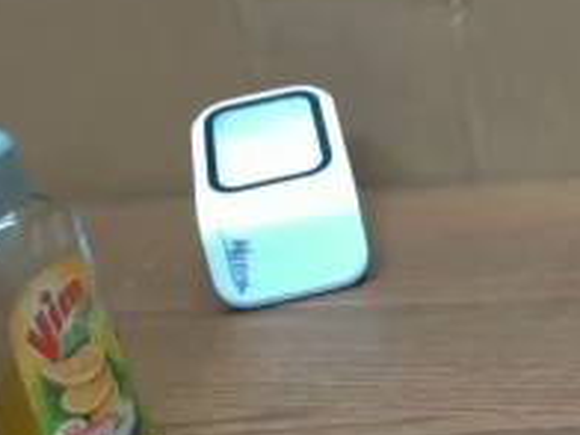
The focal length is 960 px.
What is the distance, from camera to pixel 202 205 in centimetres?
54.7

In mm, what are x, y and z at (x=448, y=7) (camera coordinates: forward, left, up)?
(601, -101, 133)

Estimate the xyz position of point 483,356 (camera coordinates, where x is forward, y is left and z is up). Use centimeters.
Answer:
(45.5, -9.4, -6.7)

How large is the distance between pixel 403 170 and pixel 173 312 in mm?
194

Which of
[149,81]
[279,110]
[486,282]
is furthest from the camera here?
[149,81]

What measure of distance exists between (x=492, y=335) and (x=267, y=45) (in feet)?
0.937

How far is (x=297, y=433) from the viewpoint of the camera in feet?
1.427

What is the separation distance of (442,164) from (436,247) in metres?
0.096

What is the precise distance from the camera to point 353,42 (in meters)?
0.637

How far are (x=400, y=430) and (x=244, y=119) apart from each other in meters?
0.242

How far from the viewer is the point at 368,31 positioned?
63.0cm

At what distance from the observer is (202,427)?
18.02 inches

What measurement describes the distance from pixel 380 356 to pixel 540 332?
0.080 metres

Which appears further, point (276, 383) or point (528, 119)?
point (528, 119)

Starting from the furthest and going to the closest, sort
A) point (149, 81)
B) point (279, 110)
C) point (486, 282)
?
point (149, 81) > point (279, 110) > point (486, 282)

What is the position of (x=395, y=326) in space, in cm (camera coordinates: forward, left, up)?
(49.8, -5.6, -5.7)

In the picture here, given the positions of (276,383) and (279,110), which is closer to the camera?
(276,383)

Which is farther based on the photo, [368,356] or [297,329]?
[297,329]

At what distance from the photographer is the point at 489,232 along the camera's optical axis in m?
0.574

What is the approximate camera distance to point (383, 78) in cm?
64.0

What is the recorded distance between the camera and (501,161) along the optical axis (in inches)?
24.94

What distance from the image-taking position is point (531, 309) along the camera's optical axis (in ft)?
1.591

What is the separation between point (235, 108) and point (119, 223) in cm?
16.7
